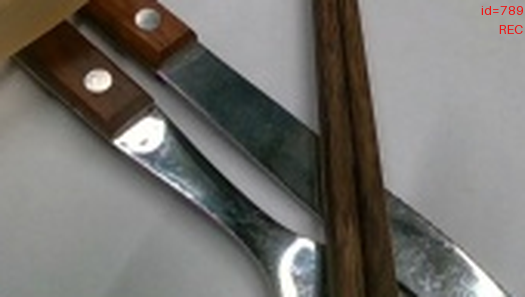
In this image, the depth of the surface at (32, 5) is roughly 13.2 cm.
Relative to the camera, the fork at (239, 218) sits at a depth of 13.3 cm.
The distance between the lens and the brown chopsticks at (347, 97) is 14.9 cm.
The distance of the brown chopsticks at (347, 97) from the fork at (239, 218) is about 3.7 cm.
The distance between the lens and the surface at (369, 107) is 14.6 cm.
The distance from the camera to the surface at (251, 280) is 13.1 cm.
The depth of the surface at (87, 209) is 13.4 cm.
